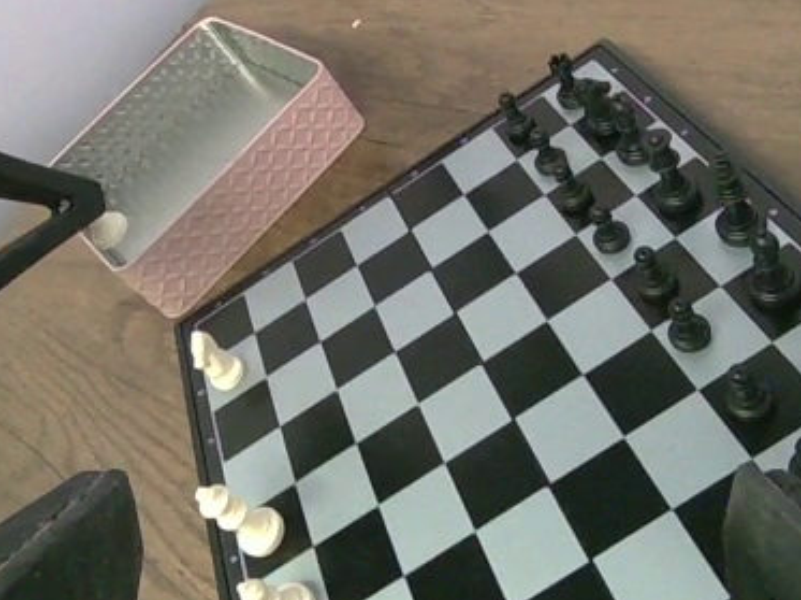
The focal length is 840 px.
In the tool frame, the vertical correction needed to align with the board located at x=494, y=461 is 6in down.
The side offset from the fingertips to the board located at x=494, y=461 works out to 1in to the right.
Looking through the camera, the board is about 13in away.
